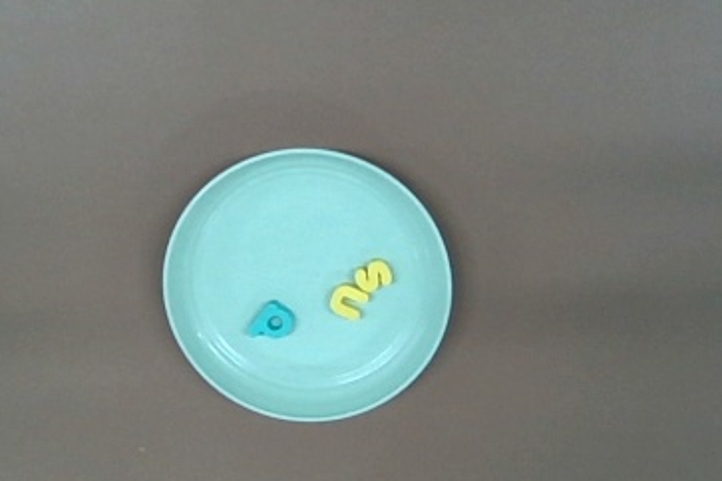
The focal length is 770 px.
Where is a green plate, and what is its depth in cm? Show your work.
Position in the image: (281, 229)
Endpoints: (164, 285), (450, 285)
Size in the image = 450 - 164 = 286 px
Physical size ≈ 19.8 cm
Distance from the camera = focal length * physical size / size in the image = 770 * 19.8 / 286 = 53.3 cm
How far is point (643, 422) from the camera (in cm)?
56.3
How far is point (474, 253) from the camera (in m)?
0.537
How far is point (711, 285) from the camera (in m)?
0.529
